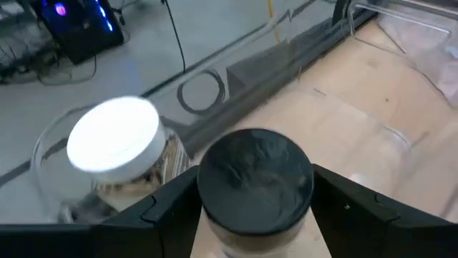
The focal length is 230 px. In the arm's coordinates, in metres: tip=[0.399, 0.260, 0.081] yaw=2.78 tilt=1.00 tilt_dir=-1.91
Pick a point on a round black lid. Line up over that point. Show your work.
Round black lid: pixel (255, 181)
Spot straight below the gripper: (252, 171)
Error right in the picture ≈ 0.000 m
Error up in the picture ≈ -0.016 m
Picture right, in the arm's axes = (cos(yaw), sin(yaw)) = (cos(2.78), sin(2.78)) = (-0.935, 0.354)
Picture up, in the arm's axes = (-sin(yaw), cos(yaw)) = (-0.354, -0.935)
Move = error right × picture right + error up × picture up = 0.000 × (-0.935, 0.354) + (-0.016) × (-0.354, -0.935) = (0.006, 0.015) m
Goal = tip + move = (0.399, 0.260) + (0.006, 0.015) = (0.405, 0.275) m
Length of the move = √(0.006² + 0.015²) = 0.016 m
Lined up before the move (within 0.02 m)? 0.016 < 0.02, so yes
